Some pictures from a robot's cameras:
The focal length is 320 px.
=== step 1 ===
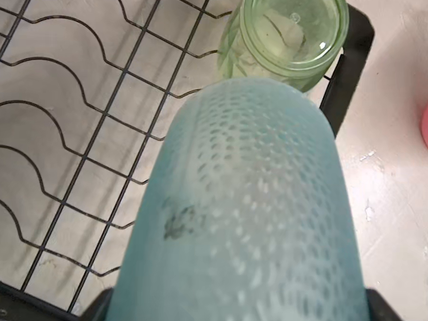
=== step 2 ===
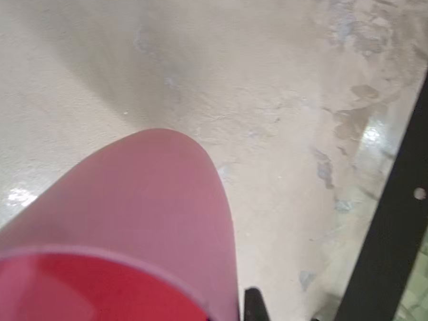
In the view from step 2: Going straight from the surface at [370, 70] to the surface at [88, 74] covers 22.9 centimeters.
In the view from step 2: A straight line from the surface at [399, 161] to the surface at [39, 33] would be 28.1 centimeters long.
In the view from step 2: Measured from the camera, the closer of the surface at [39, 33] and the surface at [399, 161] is the surface at [39, 33].
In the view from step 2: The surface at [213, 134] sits 24.8 centimeters from the camera.
